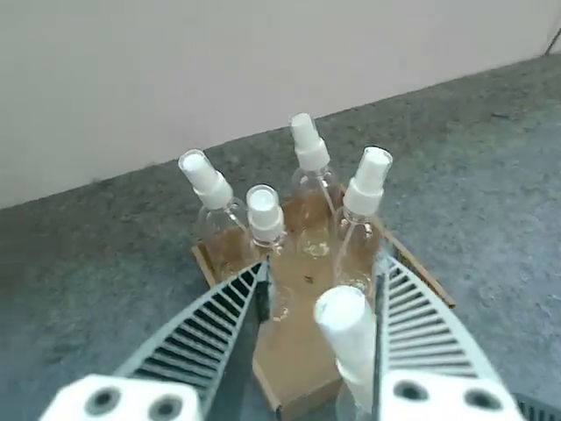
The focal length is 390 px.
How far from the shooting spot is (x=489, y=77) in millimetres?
565

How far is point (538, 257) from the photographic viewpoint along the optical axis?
1.182 feet

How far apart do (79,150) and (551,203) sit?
497mm

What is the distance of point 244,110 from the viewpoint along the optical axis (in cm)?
47.3

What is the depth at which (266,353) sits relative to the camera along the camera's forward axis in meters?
0.31

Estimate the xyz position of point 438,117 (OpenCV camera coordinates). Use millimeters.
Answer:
(203, -118, 509)

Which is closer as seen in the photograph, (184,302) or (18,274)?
(184,302)

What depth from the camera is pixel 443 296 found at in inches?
11.51

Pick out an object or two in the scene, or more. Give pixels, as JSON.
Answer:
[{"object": "cardboard box", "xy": [289, 396]}]

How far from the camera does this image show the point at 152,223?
1.360 feet

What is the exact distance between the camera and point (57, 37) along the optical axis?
35.1cm

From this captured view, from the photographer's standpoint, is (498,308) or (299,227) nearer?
(498,308)

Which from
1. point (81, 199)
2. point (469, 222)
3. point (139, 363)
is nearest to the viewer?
point (139, 363)

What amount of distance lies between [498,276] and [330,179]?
0.18m

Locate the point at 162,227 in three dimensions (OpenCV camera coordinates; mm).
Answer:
(-122, 18, 410)

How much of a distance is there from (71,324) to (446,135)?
451 millimetres

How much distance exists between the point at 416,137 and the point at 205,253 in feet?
0.99

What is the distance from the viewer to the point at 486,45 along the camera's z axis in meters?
0.54
